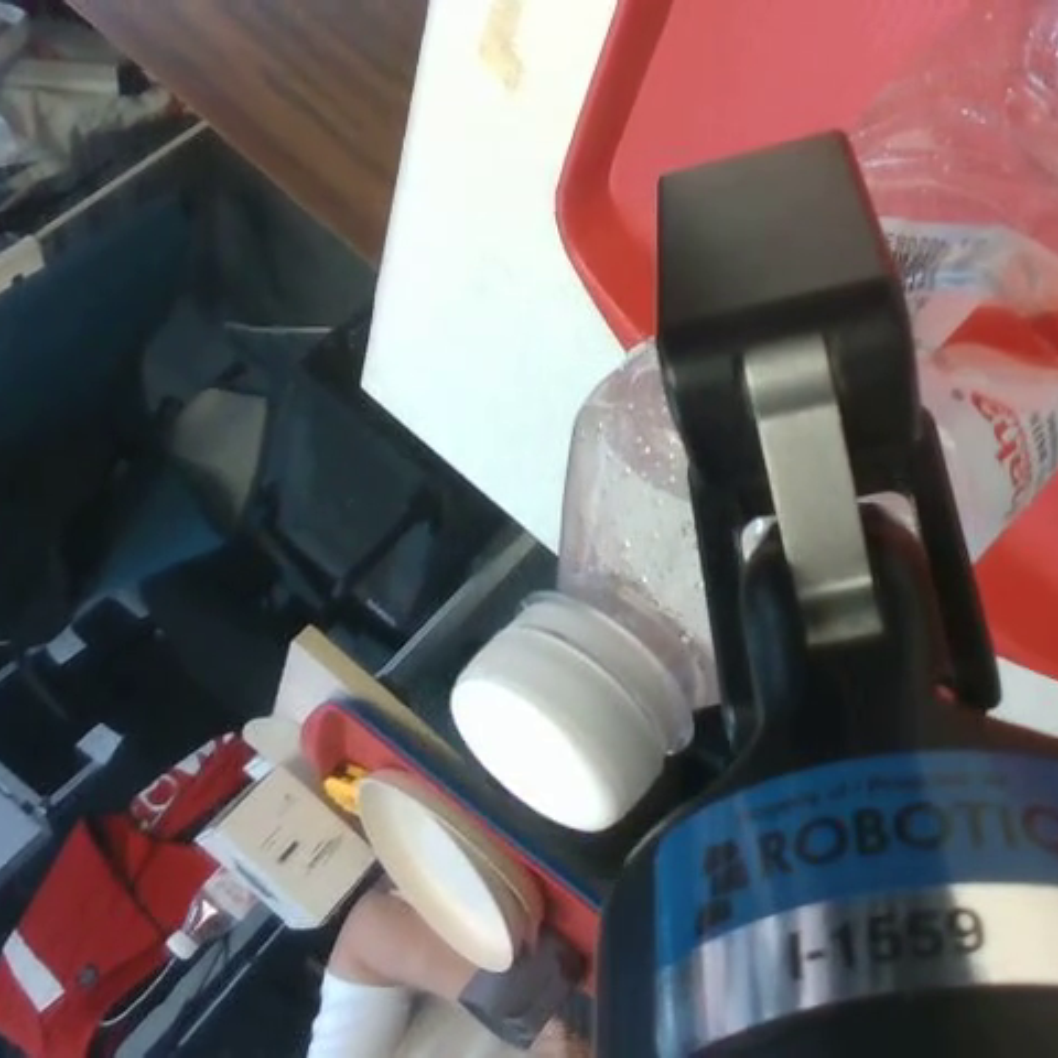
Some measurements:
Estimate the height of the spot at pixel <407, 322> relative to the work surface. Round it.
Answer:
about 0 inches
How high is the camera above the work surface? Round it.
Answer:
about 11 inches
